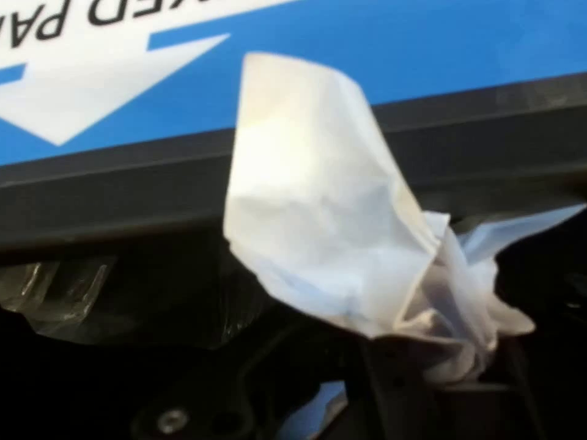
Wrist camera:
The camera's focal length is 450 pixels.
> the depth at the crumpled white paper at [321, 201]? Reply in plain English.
Measured from the camera, the crumpled white paper at [321, 201] is 9.9 cm away.
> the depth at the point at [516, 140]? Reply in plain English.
Measured from the camera, the point at [516, 140] is 9.2 cm away.
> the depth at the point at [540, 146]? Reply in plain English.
Measured from the camera, the point at [540, 146] is 9.0 cm away.
